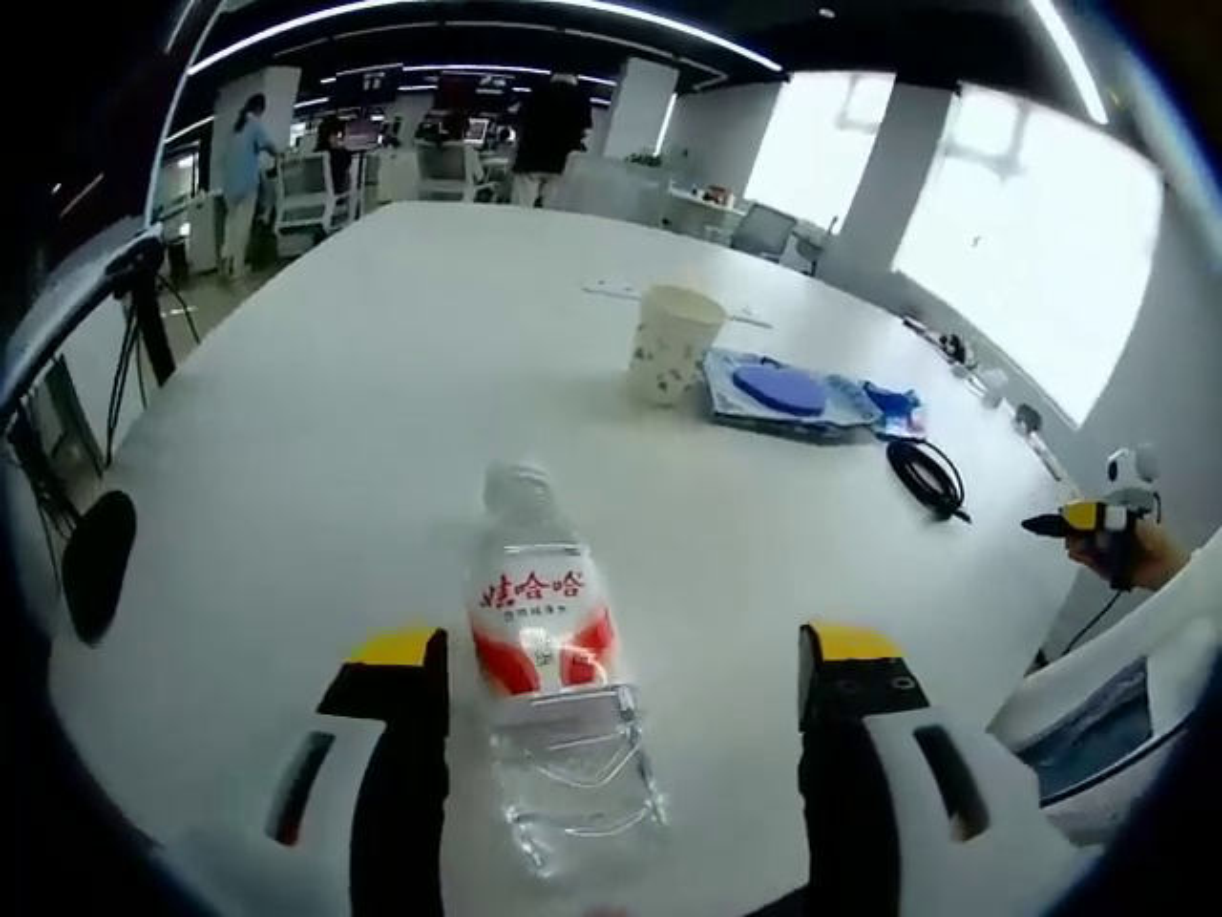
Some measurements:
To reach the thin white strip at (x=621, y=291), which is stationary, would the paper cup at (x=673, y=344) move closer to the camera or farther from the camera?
farther
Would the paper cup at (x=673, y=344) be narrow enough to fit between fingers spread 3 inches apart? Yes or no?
yes
